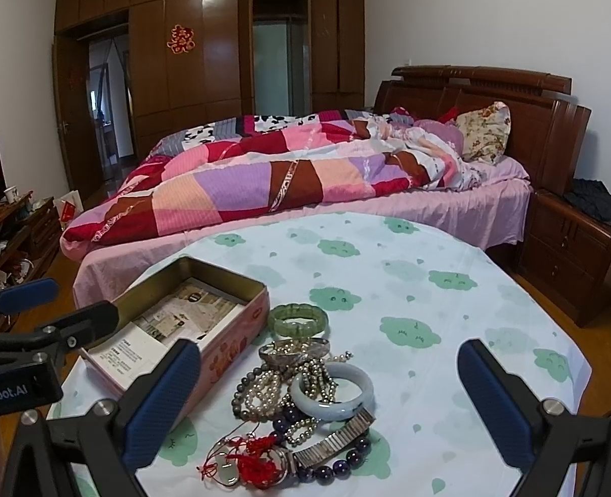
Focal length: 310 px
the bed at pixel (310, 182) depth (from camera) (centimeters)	103.0
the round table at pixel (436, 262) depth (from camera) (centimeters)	43.3
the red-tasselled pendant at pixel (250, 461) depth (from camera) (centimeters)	18.1
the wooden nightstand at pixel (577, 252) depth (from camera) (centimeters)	94.1
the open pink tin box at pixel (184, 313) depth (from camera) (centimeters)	36.6
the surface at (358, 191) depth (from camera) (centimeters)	106.5
